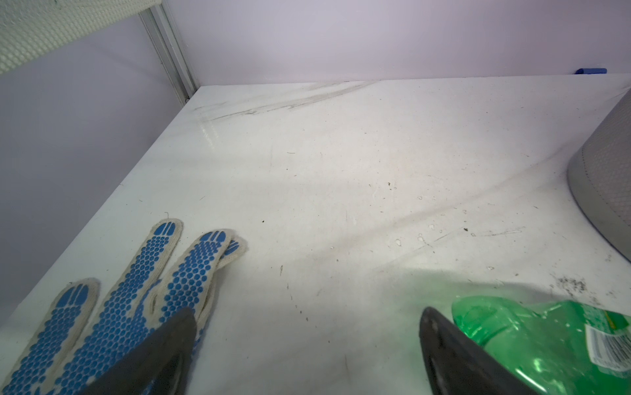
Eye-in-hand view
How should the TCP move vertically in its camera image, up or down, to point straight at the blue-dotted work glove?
Down
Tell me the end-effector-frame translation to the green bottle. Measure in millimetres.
Right 121 mm / down 19 mm / forward 1 mm
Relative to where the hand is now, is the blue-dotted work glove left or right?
Left
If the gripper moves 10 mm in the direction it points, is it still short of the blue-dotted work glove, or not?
Yes
